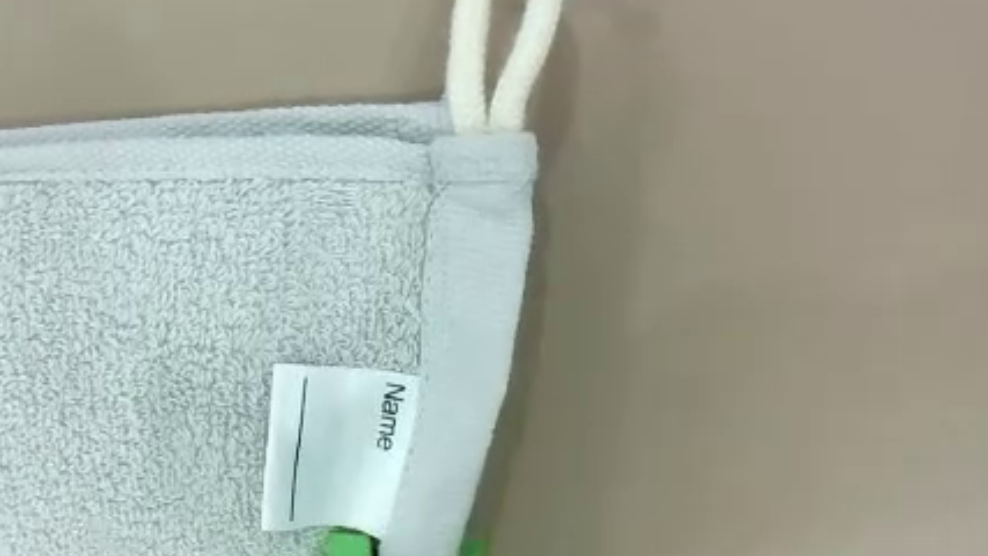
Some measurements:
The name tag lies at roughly 148 mm from the camera.
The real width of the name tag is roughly 25 mm.
